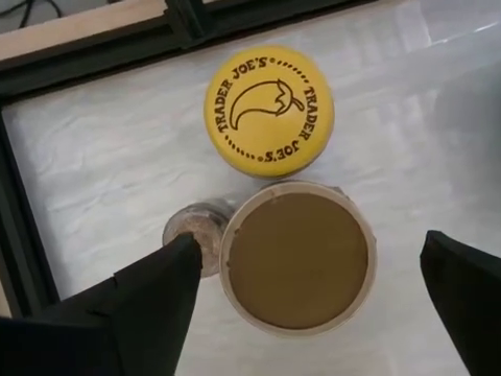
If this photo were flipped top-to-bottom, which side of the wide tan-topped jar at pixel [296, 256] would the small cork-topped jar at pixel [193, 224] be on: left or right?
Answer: Left
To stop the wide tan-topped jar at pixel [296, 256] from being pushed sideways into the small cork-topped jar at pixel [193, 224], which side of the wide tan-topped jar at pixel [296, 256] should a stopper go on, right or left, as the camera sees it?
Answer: Left
